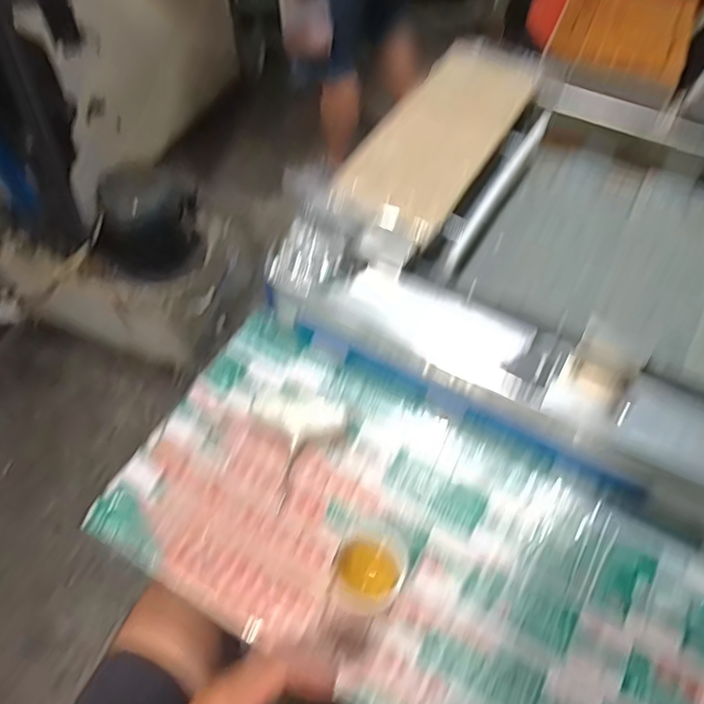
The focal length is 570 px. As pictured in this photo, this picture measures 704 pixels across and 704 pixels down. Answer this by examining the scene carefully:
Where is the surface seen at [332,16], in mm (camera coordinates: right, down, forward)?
(-44, -770, 1314)

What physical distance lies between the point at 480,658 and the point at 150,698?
0.32 metres

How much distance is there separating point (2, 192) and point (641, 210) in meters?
1.20

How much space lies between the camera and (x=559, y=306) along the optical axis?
0.74 m

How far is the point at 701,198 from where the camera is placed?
0.82 metres

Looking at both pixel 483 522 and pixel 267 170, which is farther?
pixel 267 170

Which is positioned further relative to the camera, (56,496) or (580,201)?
(56,496)

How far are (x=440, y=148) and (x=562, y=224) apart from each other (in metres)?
0.21

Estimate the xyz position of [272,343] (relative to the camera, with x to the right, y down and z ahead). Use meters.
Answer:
(-0.099, -0.011, 0.716)

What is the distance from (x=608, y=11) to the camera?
1.28m

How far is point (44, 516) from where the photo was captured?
4.385 ft

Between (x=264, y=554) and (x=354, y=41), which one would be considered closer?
(x=264, y=554)

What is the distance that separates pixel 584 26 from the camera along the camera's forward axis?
4.179ft

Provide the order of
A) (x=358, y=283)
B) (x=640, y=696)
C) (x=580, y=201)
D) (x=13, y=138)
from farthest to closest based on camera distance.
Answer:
(x=13, y=138) → (x=580, y=201) → (x=358, y=283) → (x=640, y=696)

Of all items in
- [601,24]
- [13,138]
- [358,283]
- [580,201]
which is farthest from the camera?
[601,24]

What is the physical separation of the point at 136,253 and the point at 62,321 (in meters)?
0.34

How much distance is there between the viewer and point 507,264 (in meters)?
0.79

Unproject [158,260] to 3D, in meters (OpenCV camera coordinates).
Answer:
(-0.447, -0.211, 1.322)

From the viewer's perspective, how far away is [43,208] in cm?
122.1

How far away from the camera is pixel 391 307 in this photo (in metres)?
0.68

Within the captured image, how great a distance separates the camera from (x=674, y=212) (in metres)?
0.82

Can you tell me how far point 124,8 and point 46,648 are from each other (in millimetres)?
1562

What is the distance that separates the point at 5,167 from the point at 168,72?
0.80 meters
